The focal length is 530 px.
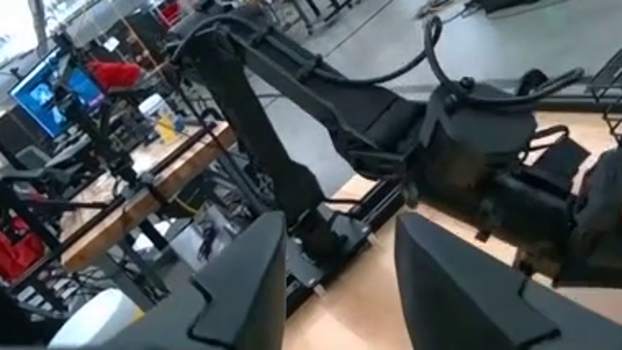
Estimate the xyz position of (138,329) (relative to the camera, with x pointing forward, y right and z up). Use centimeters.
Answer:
(6.2, -2.0, -1.8)

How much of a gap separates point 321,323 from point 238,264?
659 mm

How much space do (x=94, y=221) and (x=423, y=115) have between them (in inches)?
69.70

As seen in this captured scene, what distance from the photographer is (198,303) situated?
0.068 m

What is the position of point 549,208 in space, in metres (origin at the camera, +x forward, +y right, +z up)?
(0.438, 0.193, -0.027)

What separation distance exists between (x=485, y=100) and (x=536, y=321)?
36.0 centimetres

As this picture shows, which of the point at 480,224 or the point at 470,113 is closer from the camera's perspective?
the point at 470,113

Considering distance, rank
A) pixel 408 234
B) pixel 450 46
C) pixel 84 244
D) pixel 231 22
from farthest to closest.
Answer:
pixel 450 46 → pixel 84 244 → pixel 231 22 → pixel 408 234

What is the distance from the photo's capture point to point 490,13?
3.810 m

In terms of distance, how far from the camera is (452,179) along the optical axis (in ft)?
1.443

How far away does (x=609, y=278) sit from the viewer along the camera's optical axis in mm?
447

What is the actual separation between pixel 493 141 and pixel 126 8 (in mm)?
5161

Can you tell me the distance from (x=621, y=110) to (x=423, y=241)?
2.273 ft

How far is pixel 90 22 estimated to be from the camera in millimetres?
4824

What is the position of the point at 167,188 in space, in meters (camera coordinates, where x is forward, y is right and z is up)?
(1.921, -0.521, -0.049)

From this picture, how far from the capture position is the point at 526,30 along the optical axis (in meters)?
3.198

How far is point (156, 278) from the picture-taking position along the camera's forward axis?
301.8 cm

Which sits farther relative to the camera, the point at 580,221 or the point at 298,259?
the point at 298,259

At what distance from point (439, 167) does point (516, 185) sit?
0.225ft

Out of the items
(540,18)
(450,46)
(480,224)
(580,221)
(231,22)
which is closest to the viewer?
(580,221)

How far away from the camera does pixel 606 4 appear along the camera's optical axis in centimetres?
286.4

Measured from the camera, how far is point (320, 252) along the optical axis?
0.783 meters

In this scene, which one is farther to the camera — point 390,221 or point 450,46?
point 450,46
